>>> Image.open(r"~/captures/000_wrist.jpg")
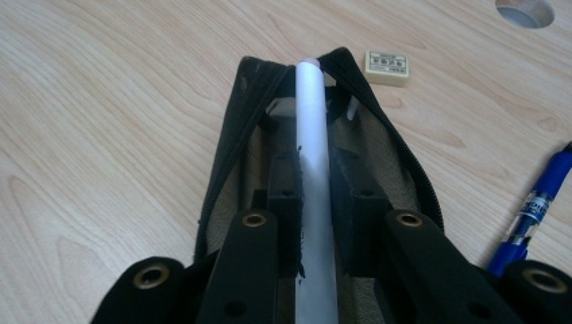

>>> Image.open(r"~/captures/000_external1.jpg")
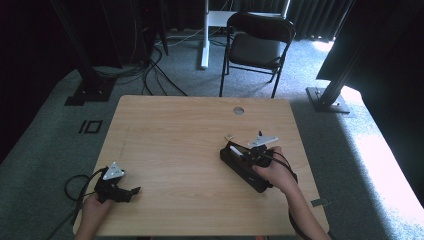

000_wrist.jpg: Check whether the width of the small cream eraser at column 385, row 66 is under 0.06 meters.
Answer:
Yes.
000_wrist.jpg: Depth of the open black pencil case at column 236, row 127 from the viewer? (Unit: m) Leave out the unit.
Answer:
0.125
